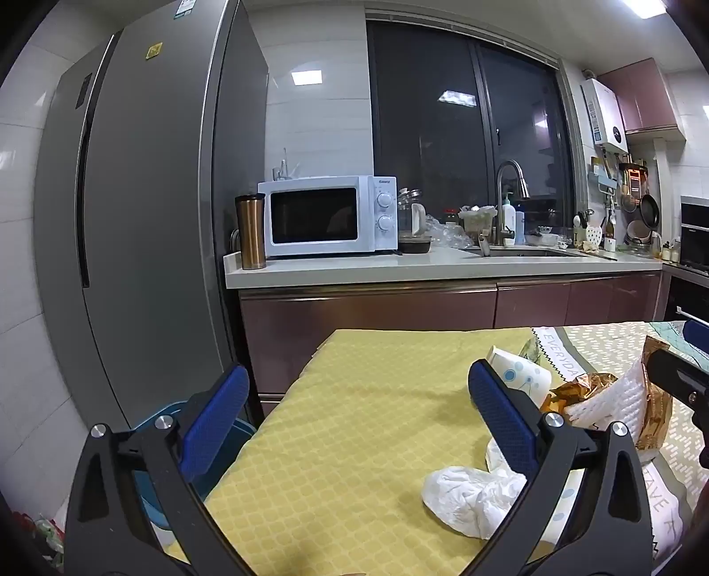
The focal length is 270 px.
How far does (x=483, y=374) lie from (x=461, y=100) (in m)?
1.68

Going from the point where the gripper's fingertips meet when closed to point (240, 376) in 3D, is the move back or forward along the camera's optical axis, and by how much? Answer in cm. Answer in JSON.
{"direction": "back", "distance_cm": 3.5}

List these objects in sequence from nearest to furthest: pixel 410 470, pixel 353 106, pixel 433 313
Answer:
pixel 410 470 → pixel 433 313 → pixel 353 106

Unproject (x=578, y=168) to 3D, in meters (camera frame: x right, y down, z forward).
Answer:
(1.557, -0.846, 1.334)

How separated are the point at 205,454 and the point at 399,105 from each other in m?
1.54

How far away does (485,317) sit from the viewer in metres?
0.75

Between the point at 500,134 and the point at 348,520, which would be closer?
the point at 348,520

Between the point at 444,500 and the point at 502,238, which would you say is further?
the point at 502,238

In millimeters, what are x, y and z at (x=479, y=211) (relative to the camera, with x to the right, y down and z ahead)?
(555, -354, 1149)

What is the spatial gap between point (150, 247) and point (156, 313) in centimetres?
16.8

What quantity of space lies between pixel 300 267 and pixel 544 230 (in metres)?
1.43

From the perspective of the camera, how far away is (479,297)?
0.73 meters

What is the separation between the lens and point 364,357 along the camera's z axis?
15.51 inches

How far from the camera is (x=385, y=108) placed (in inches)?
47.15

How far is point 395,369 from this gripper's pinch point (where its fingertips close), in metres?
0.24

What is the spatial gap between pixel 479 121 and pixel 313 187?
3.825ft

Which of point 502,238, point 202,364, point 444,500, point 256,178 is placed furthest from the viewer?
point 502,238

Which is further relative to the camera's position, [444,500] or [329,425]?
[329,425]

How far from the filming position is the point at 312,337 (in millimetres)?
707

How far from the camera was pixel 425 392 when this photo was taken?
302 mm

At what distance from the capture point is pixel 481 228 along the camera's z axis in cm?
117.0

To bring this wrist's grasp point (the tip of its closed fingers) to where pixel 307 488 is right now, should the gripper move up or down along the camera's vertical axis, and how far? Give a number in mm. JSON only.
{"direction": "down", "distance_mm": 124}

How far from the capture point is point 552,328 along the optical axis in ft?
1.38

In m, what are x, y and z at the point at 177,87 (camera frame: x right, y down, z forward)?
(-0.459, -0.507, 0.431)

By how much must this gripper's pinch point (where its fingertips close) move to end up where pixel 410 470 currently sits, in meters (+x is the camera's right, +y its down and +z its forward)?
(0.043, 0.118, 0.060)

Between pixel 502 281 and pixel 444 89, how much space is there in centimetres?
120.4

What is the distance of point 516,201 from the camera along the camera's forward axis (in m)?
1.32
